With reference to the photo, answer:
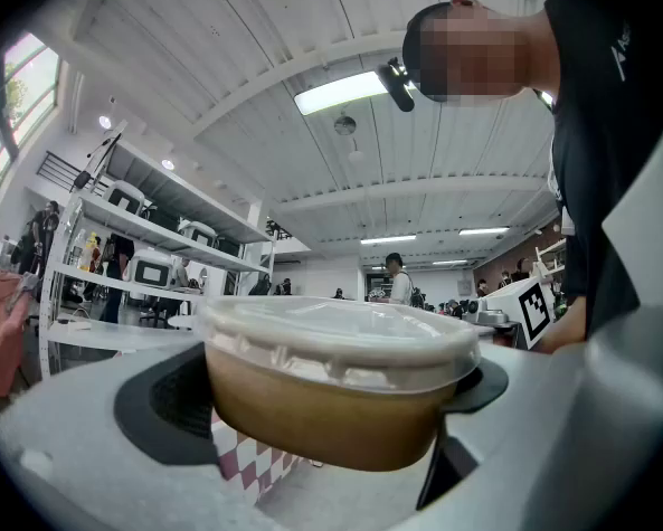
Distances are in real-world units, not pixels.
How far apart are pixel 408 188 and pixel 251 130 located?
97.75 inches

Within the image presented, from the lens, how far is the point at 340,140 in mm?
1871

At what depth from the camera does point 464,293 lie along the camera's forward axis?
6.05 meters

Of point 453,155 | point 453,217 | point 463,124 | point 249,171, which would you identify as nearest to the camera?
point 463,124

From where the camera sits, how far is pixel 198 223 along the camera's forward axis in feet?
4.48

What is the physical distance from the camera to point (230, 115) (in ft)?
4.57

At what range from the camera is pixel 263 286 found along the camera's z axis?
6.472 ft

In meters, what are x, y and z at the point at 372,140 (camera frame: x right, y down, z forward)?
(0.547, -1.629, 1.849)

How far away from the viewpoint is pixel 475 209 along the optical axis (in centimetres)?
302.9

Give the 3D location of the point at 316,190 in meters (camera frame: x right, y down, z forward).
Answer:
(-0.263, -1.368, 2.895)

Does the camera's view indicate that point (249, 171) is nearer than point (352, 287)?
Yes

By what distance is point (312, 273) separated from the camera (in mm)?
6390

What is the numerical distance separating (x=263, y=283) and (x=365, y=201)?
7.942 ft

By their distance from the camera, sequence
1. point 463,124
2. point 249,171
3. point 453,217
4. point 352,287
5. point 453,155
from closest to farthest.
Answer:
point 463,124
point 453,155
point 249,171
point 453,217
point 352,287

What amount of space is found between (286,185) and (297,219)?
3.791 ft

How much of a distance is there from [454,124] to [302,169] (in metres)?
2.22

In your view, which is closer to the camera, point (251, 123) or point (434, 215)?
point (251, 123)

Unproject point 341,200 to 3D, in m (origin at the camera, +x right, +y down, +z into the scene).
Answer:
(0.180, -1.146, 2.844)

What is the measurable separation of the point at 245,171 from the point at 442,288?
25.130ft

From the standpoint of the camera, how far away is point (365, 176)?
8.242ft

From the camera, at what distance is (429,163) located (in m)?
2.12

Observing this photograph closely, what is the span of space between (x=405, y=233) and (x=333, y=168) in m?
2.96
